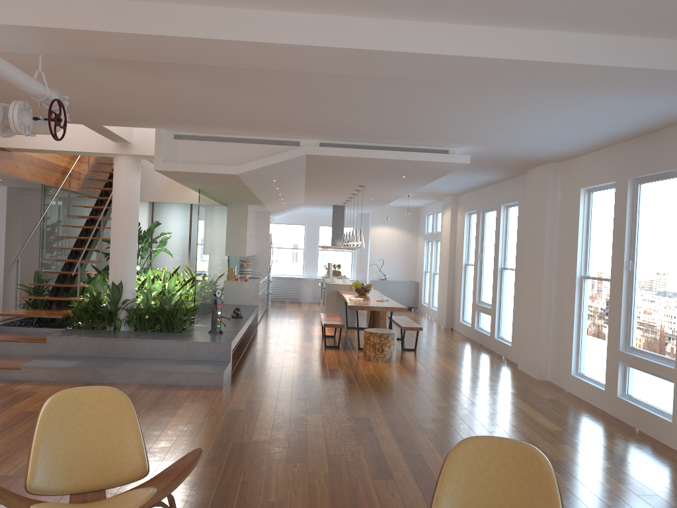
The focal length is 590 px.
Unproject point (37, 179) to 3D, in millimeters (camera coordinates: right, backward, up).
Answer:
(-4256, -8287, 1051)

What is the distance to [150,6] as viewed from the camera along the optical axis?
3148 millimetres

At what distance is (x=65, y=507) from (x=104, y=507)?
167mm

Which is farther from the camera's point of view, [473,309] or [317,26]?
[473,309]

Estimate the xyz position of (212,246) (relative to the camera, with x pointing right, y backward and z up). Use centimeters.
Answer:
(-205, -954, 12)

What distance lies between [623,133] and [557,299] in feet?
7.89

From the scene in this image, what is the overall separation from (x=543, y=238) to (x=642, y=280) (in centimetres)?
191

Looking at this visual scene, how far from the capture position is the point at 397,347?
9.27 metres

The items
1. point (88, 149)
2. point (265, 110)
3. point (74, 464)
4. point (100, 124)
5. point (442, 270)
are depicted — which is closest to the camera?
point (74, 464)

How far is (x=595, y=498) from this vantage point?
3761 mm

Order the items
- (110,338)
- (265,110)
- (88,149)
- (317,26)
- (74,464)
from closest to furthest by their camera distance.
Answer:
(74,464)
(317,26)
(265,110)
(110,338)
(88,149)

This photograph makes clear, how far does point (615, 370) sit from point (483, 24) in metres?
3.99

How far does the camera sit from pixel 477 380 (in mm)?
7116

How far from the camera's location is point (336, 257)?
53.9 ft

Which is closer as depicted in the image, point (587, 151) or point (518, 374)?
point (587, 151)

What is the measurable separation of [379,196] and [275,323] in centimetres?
320

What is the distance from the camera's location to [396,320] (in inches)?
379

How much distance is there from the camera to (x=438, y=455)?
14.5ft

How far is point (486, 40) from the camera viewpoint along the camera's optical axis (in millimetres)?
3265

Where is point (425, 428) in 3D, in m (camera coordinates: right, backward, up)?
(0.75, -5.07, -1.51)

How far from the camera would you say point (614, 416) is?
5756mm

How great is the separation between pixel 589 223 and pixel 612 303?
3.71ft
